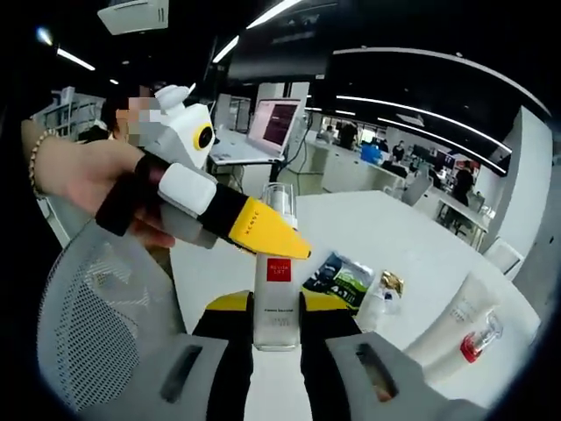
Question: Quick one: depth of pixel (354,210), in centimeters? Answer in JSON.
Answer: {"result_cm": 70}

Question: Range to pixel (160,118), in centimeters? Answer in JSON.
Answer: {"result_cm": 11}

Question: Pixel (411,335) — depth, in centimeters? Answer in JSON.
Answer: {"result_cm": 22}

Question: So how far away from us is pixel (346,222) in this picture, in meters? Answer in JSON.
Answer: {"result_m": 0.60}

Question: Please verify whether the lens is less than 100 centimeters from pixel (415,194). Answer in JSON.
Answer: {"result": false}

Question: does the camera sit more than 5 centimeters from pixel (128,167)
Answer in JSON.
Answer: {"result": true}

